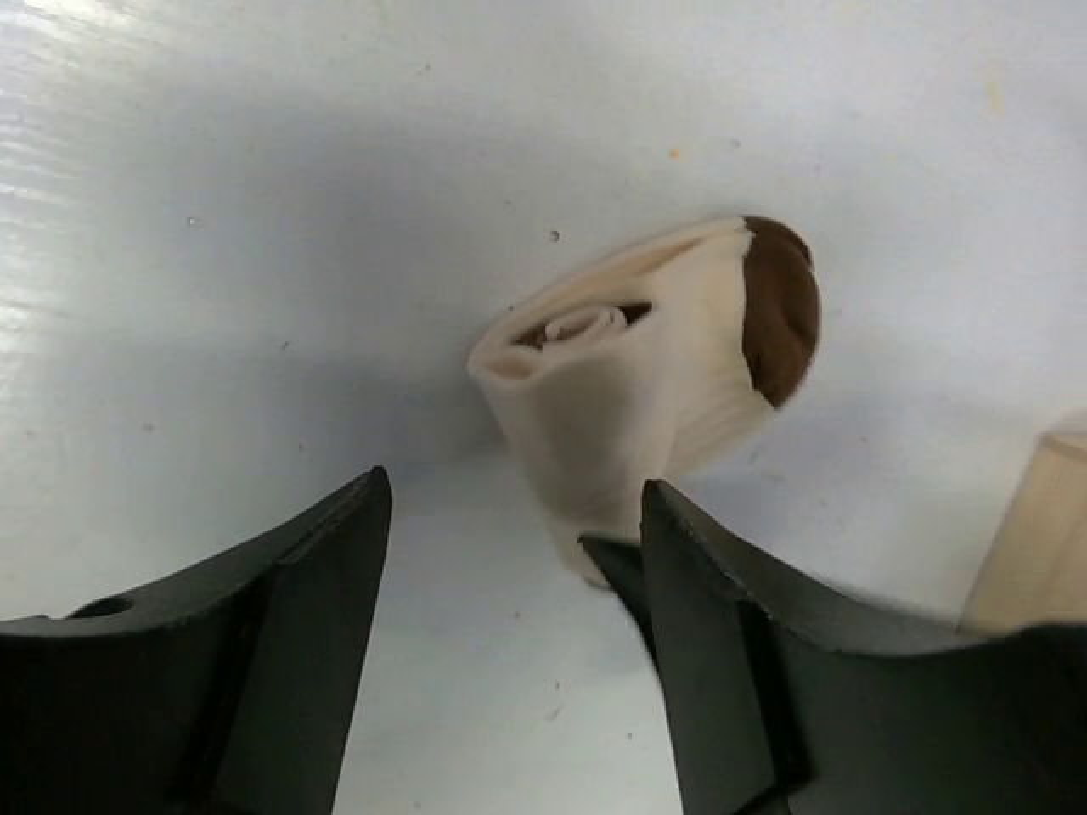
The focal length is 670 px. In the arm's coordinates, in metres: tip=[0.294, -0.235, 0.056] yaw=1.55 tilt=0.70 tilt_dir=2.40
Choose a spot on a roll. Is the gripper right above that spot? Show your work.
Roll: pixel (651, 360)
Where the gripper would land: (438, 419)
Gap right in the image ≈ 0.047 m
Gap up in the image ≈ 0.020 m
Image right, in the arm's axes = (cos(yaw), sin(yaw)) = (cos(1.55), sin(1.55)) = (0.021, 1.000)
Image up, in the arm's axes = (-sin(yaw), cos(yaw)) = (-1.000, 0.021)
Move = gap right × image right + gap up × image up = 0.047 × (0.021, 1.000) + 0.020 × (-1.000, 0.021) = (-0.019, 0.047) m
Target = tip + move = (0.294, -0.235) + (-0.019, 0.047) = (0.275, -0.188) m
Length of the move = √((-0.019)² + 0.047²) = 0.051 m
Lined up (within 0.02 m)? 0.051 ≥ 0.02, so no
